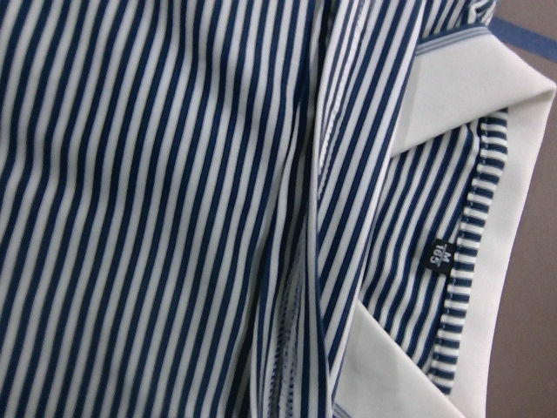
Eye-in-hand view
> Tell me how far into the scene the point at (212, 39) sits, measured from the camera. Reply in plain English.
In this image, the depth of the point at (212, 39) is roughly 14.0 centimeters.
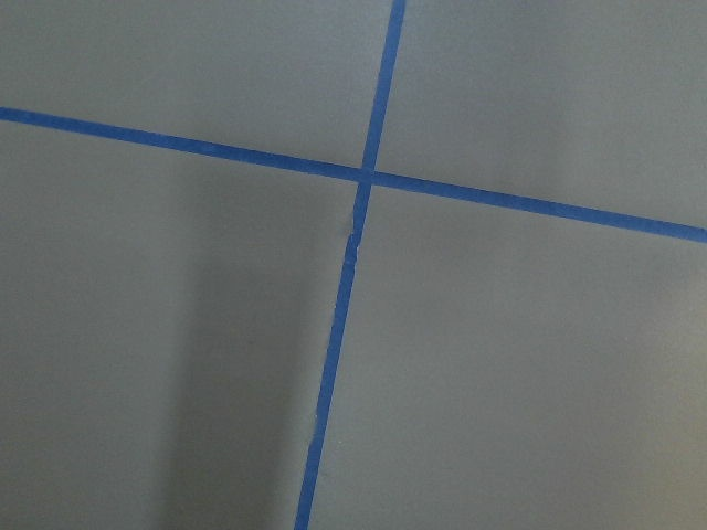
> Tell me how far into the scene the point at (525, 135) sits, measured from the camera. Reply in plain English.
In this image, the depth of the point at (525, 135) is roughly 37.7 centimeters.
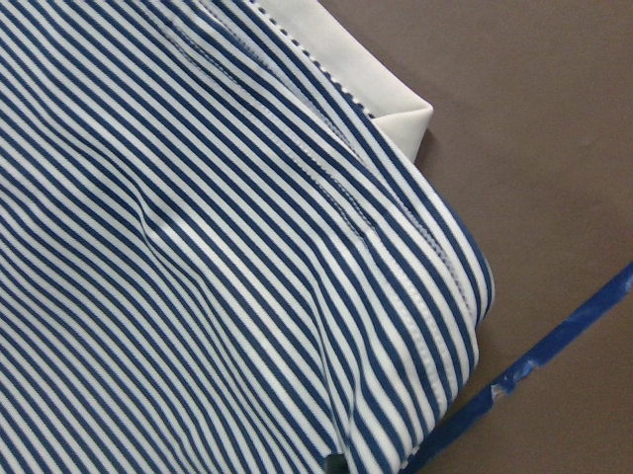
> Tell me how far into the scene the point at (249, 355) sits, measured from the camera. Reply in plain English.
In this image, the depth of the point at (249, 355) is roughly 18.2 centimeters.
